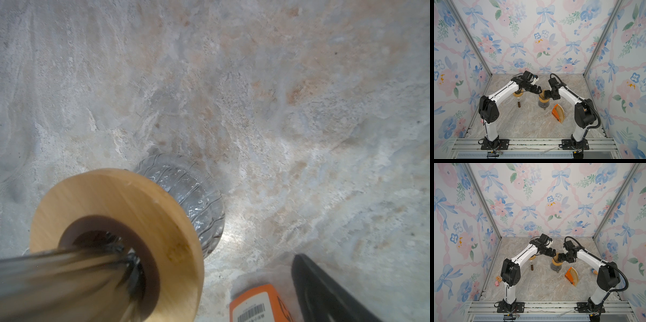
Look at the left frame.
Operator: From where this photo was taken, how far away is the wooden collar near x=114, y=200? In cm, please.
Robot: 8.4 cm from the camera.
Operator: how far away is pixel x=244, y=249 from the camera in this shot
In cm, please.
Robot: Looks like 19.4 cm.
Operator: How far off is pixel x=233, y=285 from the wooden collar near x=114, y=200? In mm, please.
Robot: Just about 179 mm.
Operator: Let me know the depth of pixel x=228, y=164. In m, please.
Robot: Looks like 0.183 m.
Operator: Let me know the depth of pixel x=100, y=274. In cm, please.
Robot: It's about 6.5 cm away.
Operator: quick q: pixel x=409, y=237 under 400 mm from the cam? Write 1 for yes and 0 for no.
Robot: 1
